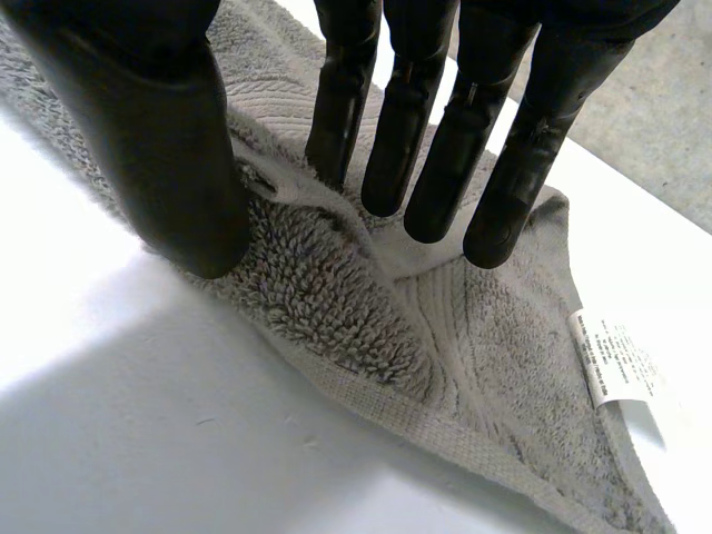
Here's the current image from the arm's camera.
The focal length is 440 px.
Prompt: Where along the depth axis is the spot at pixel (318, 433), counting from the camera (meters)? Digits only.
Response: 0.103

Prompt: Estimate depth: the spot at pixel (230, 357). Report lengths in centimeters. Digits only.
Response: 10.5

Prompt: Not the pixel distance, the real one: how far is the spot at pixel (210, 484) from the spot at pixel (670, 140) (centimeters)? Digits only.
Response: 62.9

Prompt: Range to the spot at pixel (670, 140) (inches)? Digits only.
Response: 20.6

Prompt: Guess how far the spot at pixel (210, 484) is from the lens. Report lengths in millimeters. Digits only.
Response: 87

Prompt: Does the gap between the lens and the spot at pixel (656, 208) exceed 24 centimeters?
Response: yep

